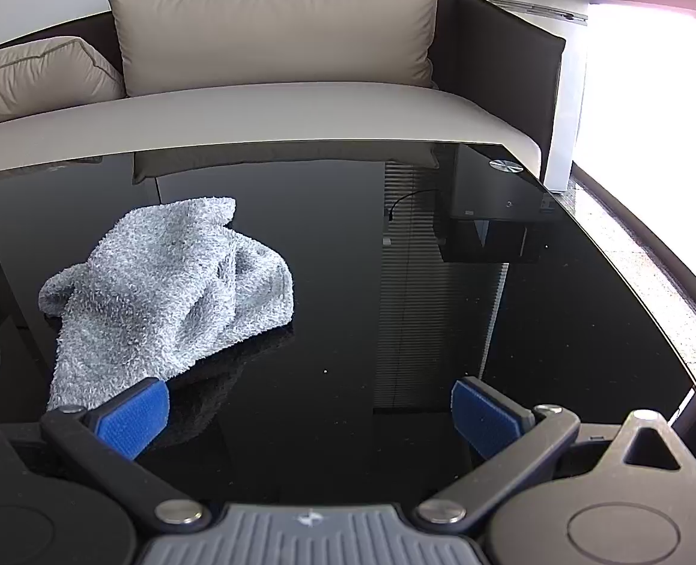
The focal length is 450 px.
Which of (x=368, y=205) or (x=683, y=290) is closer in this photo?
(x=368, y=205)

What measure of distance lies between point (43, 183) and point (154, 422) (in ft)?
1.711

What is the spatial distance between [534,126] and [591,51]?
2.963ft

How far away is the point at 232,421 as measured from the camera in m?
0.190

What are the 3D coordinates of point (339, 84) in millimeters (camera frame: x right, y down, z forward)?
(-15, -498, 1055)

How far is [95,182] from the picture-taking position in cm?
45.1

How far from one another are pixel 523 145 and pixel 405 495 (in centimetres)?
73.0

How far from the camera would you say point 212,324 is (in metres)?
0.208

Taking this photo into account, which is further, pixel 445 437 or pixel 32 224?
pixel 32 224

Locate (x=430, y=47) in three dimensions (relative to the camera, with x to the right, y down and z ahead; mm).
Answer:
(256, -690, 1177)

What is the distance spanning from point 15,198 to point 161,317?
0.429 metres

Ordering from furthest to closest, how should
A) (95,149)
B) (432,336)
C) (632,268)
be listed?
1. (632,268)
2. (95,149)
3. (432,336)

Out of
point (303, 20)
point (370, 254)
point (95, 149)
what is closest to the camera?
point (370, 254)

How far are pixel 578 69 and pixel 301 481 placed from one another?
1637 mm

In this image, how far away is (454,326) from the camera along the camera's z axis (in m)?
0.246

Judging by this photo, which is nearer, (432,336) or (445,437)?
(445,437)

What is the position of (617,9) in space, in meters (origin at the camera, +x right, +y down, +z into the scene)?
(0.897, -0.869, 1.053)

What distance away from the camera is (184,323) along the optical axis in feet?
0.680

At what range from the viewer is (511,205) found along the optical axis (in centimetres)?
38.3

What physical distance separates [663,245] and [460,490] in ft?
4.957

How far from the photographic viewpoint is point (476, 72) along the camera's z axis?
1.046m

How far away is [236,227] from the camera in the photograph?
0.348 meters

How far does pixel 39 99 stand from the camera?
40.48 inches
